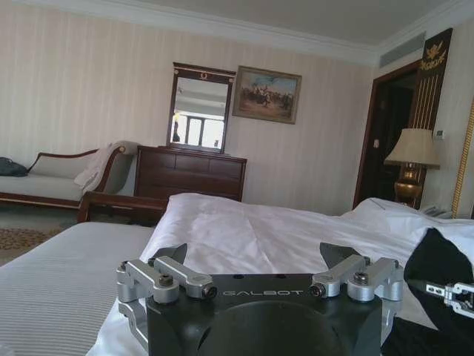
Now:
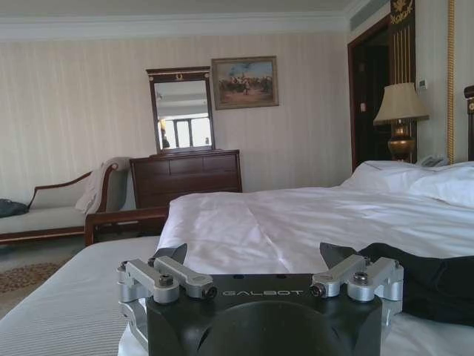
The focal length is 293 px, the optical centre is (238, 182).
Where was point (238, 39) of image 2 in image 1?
[268, 52]
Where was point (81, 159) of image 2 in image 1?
[90, 135]
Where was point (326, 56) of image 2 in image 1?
[350, 87]
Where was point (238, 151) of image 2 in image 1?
[245, 160]
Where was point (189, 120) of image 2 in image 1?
[203, 119]
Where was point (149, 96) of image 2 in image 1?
[170, 88]
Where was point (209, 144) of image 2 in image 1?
[218, 147]
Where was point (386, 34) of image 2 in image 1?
[414, 78]
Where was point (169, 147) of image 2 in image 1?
[179, 141]
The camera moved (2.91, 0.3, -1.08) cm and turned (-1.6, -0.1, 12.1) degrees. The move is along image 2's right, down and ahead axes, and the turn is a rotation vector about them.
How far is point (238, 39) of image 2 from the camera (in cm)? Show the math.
Same point in image 1: (268, 52)
Lens distortion: small
Without the rotation = (268, 52) rotated by (1.6, 0.1, -12.1) degrees = (240, 39)
Shift in x = 240 - 238 = 2 px, too small to triangulate
Depth ≈ 355.1 cm
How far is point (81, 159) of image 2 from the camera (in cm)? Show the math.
Same point in image 1: (90, 135)
Lens distortion: small
Without the rotation = (90, 135) rotated by (1.6, 0.1, -12.1) degrees = (83, 159)
Shift in x = 83 - 81 = 2 px, too small to triangulate
Depth ≈ 343.7 cm
